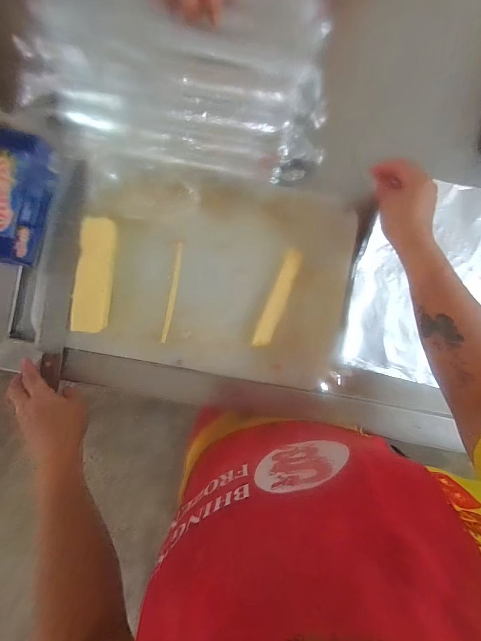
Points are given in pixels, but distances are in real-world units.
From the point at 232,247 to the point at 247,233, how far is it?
33 millimetres

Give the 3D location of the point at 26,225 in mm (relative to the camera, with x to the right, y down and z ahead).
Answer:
(-295, -131, 381)

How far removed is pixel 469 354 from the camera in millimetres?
292

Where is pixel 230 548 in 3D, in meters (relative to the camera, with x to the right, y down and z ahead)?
(-0.007, 0.158, 0.192)

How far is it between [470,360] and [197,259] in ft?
1.191

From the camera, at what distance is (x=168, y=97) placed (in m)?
0.378

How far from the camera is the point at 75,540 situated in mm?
323

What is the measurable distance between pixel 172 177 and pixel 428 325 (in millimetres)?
391

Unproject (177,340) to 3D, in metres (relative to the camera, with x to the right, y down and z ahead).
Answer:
(-0.095, 0.030, 0.420)

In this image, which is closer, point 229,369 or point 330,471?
point 330,471

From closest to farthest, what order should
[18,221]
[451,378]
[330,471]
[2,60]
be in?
[330,471], [451,378], [18,221], [2,60]

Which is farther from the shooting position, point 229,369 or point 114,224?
point 229,369

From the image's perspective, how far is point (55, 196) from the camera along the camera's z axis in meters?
0.394

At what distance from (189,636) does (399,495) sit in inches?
6.12

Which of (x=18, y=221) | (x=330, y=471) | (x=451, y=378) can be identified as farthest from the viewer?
(x=18, y=221)

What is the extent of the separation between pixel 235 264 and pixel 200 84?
0.244 m

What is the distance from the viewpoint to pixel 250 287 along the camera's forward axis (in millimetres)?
452

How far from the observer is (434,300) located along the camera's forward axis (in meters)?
0.324

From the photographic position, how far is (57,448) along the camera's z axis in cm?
33.3

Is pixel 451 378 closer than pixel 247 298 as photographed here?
Yes

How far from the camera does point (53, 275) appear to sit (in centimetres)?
41.3

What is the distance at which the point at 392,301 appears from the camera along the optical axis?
439 millimetres

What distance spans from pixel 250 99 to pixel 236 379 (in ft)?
1.330
